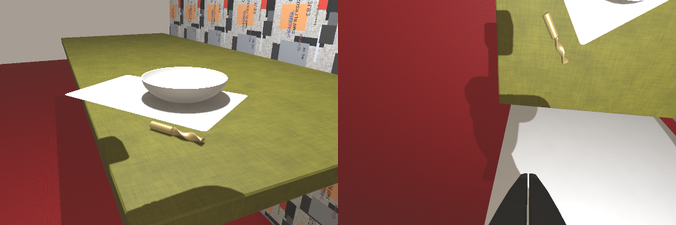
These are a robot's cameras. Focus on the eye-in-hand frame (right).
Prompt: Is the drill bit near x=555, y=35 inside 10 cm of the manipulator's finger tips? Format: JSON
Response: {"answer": false}

